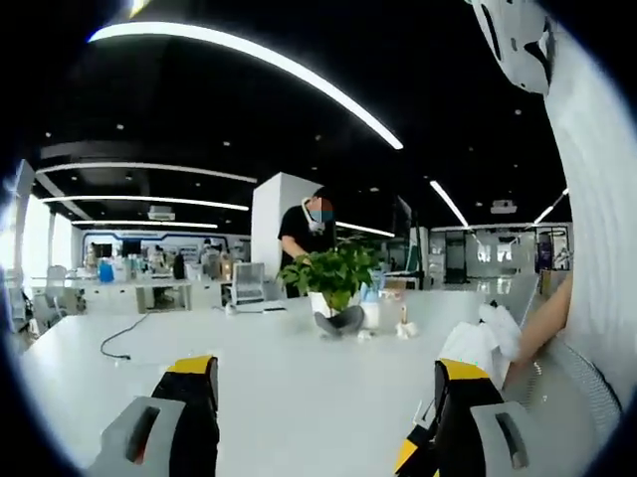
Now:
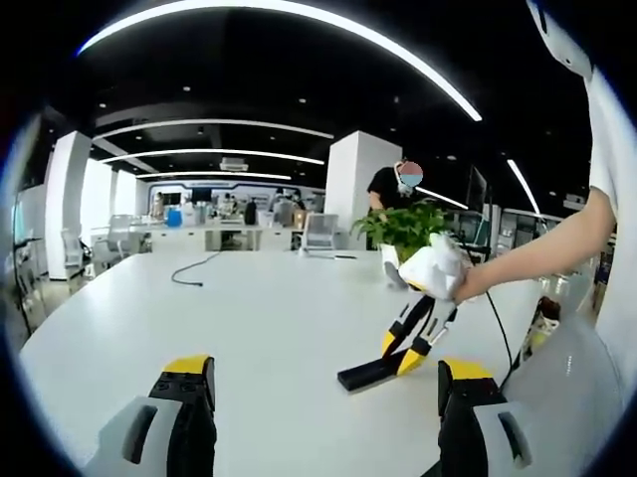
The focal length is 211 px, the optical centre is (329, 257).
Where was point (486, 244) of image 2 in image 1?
[418, 268]
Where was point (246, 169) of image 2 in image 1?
[173, 218]
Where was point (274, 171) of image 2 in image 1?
[200, 219]
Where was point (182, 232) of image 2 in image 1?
[114, 288]
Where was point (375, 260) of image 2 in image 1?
[306, 307]
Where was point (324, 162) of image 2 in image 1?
[249, 208]
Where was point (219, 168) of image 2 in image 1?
[147, 217]
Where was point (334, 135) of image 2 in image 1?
[257, 179]
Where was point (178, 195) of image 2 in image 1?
[110, 246]
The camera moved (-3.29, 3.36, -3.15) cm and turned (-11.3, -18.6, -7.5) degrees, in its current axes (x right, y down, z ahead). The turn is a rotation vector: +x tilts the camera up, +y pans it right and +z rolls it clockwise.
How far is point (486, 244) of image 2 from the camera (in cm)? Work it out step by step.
Match in image 1: (418, 268)
Lens distortion: too large to triangulate
Estimated depth ≈ 149.5 cm
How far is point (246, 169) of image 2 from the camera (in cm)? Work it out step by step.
Match in image 1: (173, 218)
Lens distortion: too large to triangulate
Estimated depth ≈ 466.6 cm
